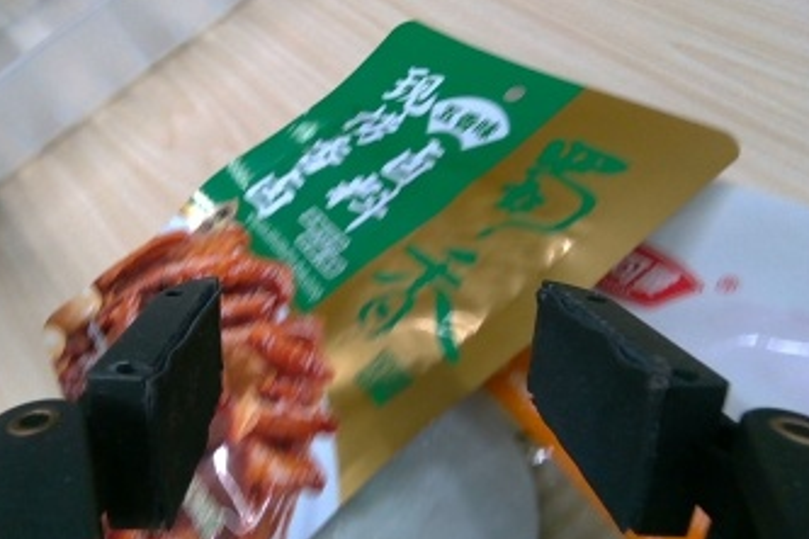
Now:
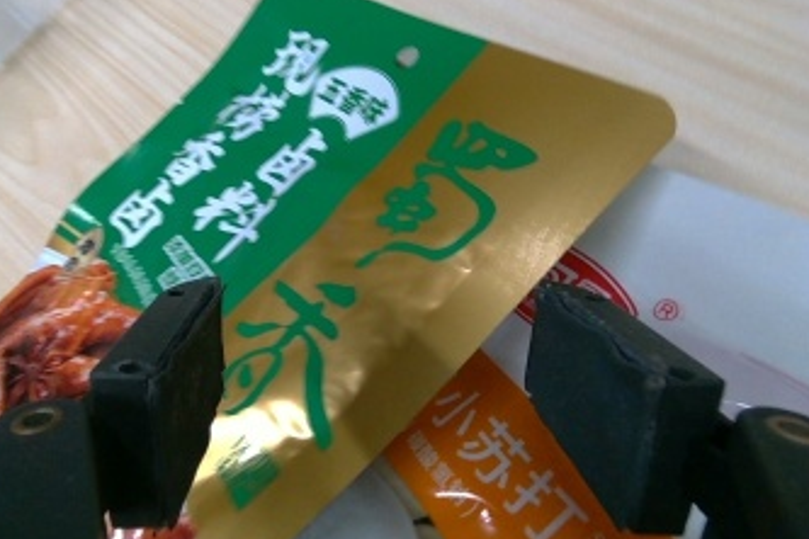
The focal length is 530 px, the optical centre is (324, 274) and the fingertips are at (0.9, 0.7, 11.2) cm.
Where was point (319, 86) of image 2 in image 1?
[436, 109]
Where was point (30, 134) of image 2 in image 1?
[168, 125]
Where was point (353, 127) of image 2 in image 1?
[467, 140]
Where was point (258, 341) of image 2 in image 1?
[391, 286]
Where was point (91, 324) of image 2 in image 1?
[227, 273]
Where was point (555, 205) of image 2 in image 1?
[645, 199]
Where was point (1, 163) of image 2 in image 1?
[139, 145]
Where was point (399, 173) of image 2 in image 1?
[512, 173]
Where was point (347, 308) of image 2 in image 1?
[470, 265]
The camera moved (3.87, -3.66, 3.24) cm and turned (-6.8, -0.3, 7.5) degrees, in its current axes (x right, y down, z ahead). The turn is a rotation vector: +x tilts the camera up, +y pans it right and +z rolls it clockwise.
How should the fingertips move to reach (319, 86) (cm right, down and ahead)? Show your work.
Match in image 1: (436, 109)
Lens distortion: small
Corrected for the turn = (436, 109) rotated by (6.8, 0.3, -7.5) degrees = (416, 23)
Disparity in x = 416 - 319 = 97 px
Pixels from centre = 416 - 324 = 92 px
Depth = (focal length * move right - pixels from centre * move ahead) / disparity = (530 * 3.87 - 92 * 3.24) / 97 = (2051.1 - 298.08) / 97 = 1753.02 / 97 = 18.1 cm
Right of the camera = (x - centre x) * depth / focal length = (319 - 324) * 18.1 / 530 = -0.2 cm
Down from the camera = (y - centre y) * depth / focal length = (86 - 274) * 18.1 / 530 = -6.4 cm
From the fingertips = (right, down, depth) - fingertips = (-0.2, -6.4, 18.1) - (0.9, 0.7, 11.2) = (-1.1, -7.1, 6.9) cm
Would the fingertips close on that exact spot? no
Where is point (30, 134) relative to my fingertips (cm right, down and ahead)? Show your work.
Match in image 1: (168, 125)
Lens distortion: small
Corrected for the turn = (168, 125) rotated by (6.8, 0.3, -7.5) degrees = (142, 78)
Disparity in x = 142 - 30 = 112 px
Pixels from centre = 142 - 324 = -182 px
Depth = (focal length * move right - pixels from centre * move ahead) / disparity = (530 * 3.87 - (-182) * 3.24) / 112 = (2051.1 - (-589.68)) / 112 = 2640.78 / 112 = 23.6 cm
Right of the camera = (x - centre x) * depth / focal length = (30 - 324) * 23.6 / 530 = -13.1 cm
Down from the camera = (y - centre y) * depth / focal length = (134 - 274) * 23.6 / 530 = -6.2 cm
From the fingertips = (right, down, depth) - fingertips = (-13.1, -6.2, 23.6) - (0.9, 0.7, 11.2) = (-14.0, -6.9, 12.4) cm
Would the fingertips close on that exact spot? no
